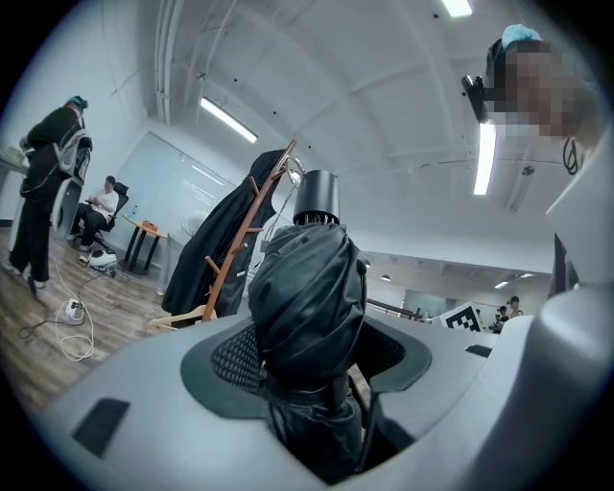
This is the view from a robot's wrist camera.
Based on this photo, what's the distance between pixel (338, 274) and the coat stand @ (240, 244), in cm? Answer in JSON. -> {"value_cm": 61.1}
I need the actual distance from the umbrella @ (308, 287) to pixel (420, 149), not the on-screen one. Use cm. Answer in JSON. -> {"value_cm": 348.2}
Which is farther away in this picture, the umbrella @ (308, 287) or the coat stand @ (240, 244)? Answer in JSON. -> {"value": "coat stand"}
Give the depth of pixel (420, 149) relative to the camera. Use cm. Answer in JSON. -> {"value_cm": 209.7}
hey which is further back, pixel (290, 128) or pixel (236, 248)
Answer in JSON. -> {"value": "pixel (290, 128)"}
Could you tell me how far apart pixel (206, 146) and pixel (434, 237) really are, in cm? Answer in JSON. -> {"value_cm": 626.5}
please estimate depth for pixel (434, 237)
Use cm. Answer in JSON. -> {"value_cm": 328.4}
